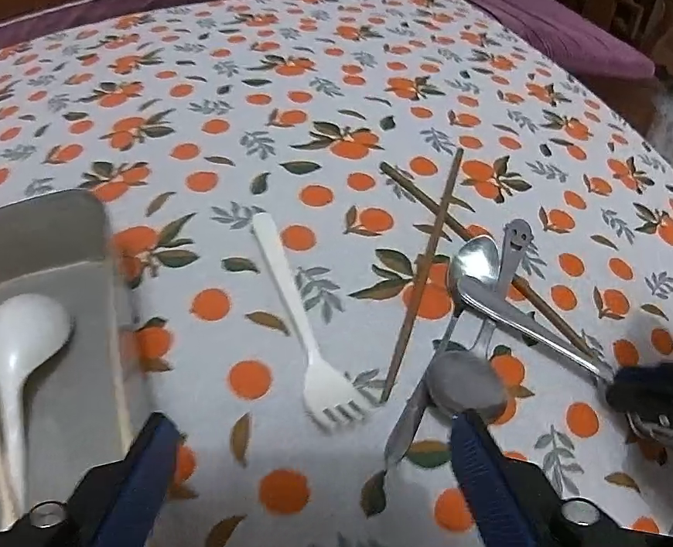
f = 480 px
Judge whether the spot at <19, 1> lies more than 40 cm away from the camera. yes
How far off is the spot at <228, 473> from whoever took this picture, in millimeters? About 190 mm from the camera.
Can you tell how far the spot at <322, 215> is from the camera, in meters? 0.298 m from the camera.
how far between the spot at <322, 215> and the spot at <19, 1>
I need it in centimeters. Roughly 116.7 cm in a straight line.
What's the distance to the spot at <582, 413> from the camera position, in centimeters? 22.3 cm, roughly.
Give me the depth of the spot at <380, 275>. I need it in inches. About 10.6 in from the camera.
